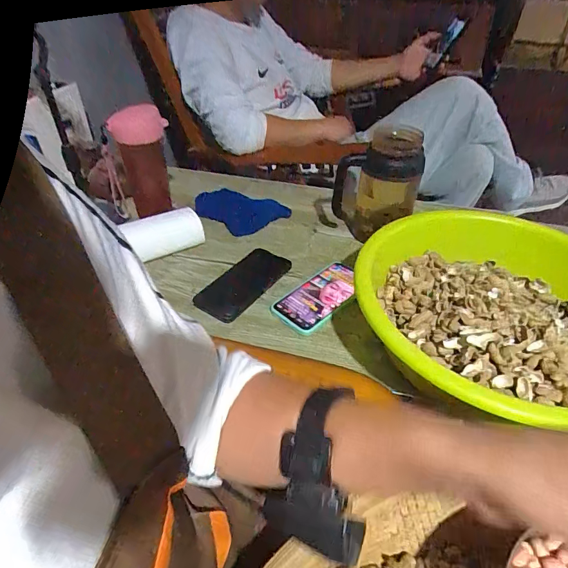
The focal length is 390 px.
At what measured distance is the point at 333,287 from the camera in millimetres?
604

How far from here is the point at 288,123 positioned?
925 millimetres

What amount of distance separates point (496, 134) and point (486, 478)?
1.003 metres

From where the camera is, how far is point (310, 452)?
273mm

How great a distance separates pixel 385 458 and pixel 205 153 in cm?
88.7

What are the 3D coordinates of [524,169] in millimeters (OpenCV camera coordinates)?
(672, -319, 1103)

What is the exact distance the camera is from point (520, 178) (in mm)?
1103

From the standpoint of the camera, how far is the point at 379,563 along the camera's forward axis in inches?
14.00

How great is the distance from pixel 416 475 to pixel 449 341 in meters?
0.226

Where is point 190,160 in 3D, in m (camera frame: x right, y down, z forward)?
(-0.240, -0.318, 1.019)

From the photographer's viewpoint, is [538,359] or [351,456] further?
[538,359]

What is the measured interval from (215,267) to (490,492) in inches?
20.32

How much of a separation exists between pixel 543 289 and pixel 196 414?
0.520 m

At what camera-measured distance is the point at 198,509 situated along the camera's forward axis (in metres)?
0.382

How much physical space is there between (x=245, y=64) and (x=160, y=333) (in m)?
0.855

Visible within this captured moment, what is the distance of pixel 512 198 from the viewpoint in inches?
45.26

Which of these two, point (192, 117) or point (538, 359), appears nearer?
point (538, 359)

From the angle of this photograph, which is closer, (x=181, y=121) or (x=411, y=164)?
(x=411, y=164)

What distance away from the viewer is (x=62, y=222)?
19.9 cm

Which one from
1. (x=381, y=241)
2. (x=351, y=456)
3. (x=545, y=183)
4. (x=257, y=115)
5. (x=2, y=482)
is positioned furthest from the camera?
(x=545, y=183)

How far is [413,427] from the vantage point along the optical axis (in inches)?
9.44

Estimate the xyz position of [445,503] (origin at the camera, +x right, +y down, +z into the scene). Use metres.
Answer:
(0.143, 0.194, 0.350)

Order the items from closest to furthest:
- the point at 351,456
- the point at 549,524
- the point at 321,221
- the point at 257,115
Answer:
the point at 549,524 → the point at 351,456 → the point at 321,221 → the point at 257,115
